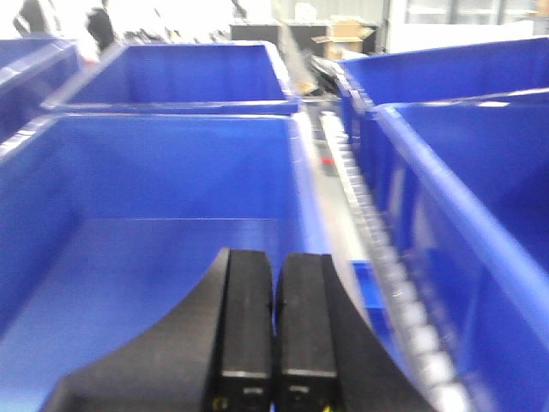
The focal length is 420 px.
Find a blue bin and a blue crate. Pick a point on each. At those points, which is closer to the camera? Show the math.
Blue bin: pixel (467, 176), depth ≈ 63.3 cm
Blue crate: pixel (238, 77), depth ≈ 98.9 cm
Comparison: 63.3 < 98.9
Closer to the camera: blue bin
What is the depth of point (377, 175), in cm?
63.1
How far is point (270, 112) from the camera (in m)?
0.576
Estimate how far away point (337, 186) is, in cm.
82.0
